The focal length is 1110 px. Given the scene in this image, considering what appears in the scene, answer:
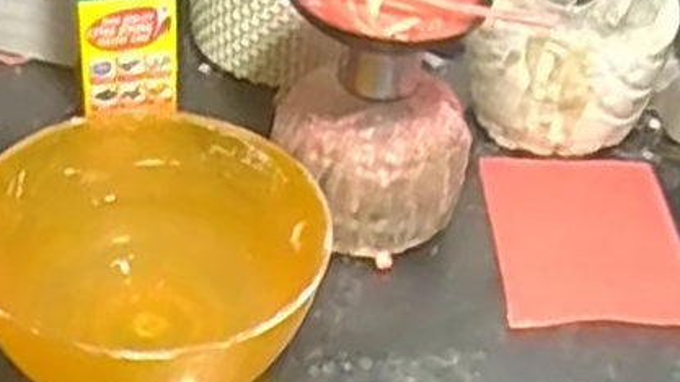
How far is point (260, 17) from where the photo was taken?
0.48 metres

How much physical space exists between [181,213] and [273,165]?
0.04 meters

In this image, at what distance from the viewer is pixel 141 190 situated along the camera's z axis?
39.2 cm

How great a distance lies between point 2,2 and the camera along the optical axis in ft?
1.60

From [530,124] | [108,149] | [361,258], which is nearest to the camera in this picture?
[108,149]

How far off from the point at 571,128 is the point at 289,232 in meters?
0.15

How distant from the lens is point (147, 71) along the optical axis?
0.45 metres

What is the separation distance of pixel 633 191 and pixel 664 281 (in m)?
0.05

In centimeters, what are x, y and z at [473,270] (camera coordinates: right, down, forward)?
(5.1, 3.0, 42.7)

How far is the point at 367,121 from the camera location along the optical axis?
406 millimetres

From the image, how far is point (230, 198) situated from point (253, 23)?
0.393 ft

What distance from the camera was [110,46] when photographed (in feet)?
1.46

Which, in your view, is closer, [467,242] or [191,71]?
[467,242]

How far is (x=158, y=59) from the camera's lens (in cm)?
45.4

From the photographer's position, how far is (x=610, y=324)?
1.344ft

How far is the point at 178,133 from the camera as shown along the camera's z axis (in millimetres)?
385

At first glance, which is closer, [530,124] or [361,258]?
[361,258]

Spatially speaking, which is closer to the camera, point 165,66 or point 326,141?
point 326,141

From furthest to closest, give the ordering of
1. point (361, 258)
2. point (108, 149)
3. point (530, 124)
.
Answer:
point (530, 124) > point (361, 258) > point (108, 149)

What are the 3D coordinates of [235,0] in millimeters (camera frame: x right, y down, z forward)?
(-45, -82, 478)

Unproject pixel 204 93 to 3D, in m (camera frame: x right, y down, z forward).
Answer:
(-0.062, -0.045, 0.512)

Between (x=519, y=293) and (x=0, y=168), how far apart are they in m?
0.19

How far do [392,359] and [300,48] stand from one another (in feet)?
0.51
